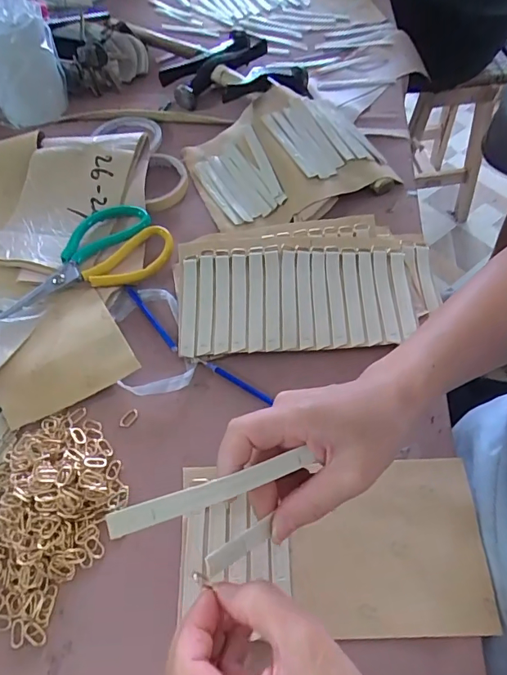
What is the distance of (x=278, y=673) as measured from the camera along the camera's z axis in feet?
0.663

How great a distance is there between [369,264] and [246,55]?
38.2 centimetres

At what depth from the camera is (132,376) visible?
409mm

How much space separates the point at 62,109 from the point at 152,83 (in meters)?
0.130

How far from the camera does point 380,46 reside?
2.198 feet

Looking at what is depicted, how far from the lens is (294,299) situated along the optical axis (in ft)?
1.430

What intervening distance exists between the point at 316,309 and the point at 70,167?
0.331 m

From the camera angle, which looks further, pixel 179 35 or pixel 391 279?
pixel 179 35

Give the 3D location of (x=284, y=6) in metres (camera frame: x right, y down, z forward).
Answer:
(0.050, -0.543, 0.754)

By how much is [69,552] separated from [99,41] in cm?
65.4

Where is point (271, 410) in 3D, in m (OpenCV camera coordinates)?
(0.010, 0.041, 0.256)

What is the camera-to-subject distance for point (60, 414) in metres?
0.401

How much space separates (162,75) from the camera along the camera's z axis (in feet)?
2.102

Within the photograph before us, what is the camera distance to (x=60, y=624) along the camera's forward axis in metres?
0.323

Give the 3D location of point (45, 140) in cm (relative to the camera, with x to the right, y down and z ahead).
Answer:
(-24.8, -23.6, 54.8)

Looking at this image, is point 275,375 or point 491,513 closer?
point 491,513

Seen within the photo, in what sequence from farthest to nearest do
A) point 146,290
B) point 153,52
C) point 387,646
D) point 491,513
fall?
1. point 153,52
2. point 146,290
3. point 491,513
4. point 387,646

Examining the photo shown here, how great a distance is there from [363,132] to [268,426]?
0.466 metres

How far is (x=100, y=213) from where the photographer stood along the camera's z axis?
0.501 metres

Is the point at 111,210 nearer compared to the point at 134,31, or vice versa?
the point at 111,210

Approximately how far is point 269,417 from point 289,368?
16.7 centimetres

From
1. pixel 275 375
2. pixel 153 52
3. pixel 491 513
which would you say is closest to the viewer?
pixel 491 513

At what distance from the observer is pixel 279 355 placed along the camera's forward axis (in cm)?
41.6
